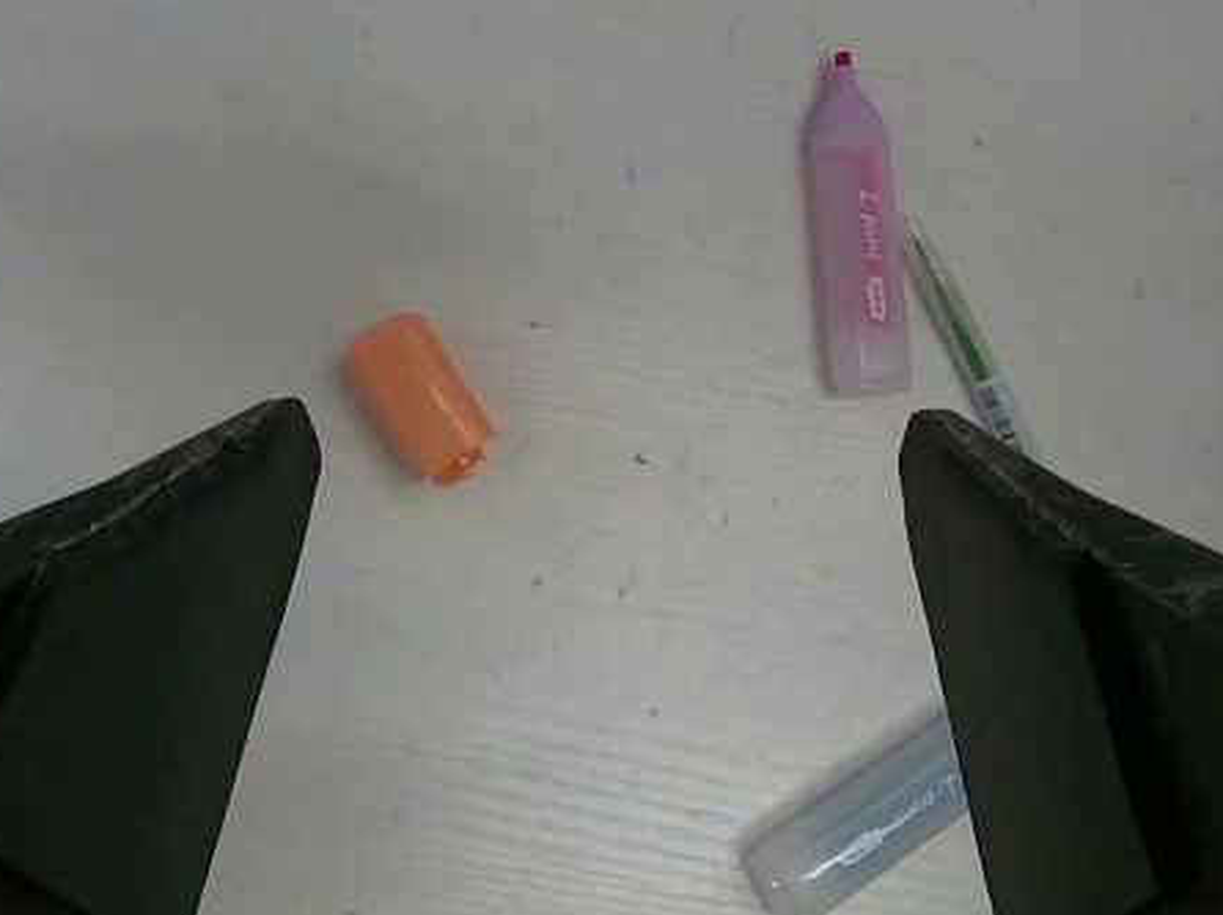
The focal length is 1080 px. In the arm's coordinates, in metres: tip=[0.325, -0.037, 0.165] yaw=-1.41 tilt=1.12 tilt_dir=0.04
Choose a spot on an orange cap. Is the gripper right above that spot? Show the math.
Orange cap: at (421, 402)
Where the gripper would land: (491, 488)
Error right in the picture: about -0.020 m
Error up in the picture: about 0.020 m
Picture right, in the arm's axes = (cos(yaw), sin(yaw)) = (cos(-1.41), sin(-1.41)) = (0.160, -0.987)
Picture up, in the arm's axes = (-sin(yaw), cos(yaw)) = (0.987, 0.160)
Move = error right * picture right + error up * picture up = -0.020 * (0.160, -0.987) + 0.020 * (0.987, 0.160) = (0.017, 0.023) m
Target = tip + move = (0.325, -0.037) + (0.017, 0.023) = (0.342, -0.014) m
Distance to move = sqrt(0.017^2 + 0.023^2) = 0.029 m
Lined up (within 0.02 m)? 0.029 >= 0.02, so no
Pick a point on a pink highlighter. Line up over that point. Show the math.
Pink highlighter: at (861, 298)
Where the gripper would land: (491, 488)
Error right in the picture: about 0.101 m
Error up in the picture: about 0.055 m
Picture right, in the arm's axes = (cos(yaw), sin(yaw)) = (cos(-1.41), sin(-1.41)) = (0.160, -0.987)
Picture up, in the arm's axes = (-sin(yaw), cos(yaw)) = (0.987, 0.160)
Move = error right * picture right + error up * picture up = 0.101 * (0.160, -0.987) + 0.055 * (0.987, 0.160) = (0.070, -0.091) m
Target = tip + move = (0.325, -0.037) + (0.070, -0.091) = (0.395, -0.128) m
Distance to move = sqrt(0.070^2 + (-0.091)^2) = 0.115 m
Lined up before the move (within 0.02 m)? 0.115 >= 0.02, so no
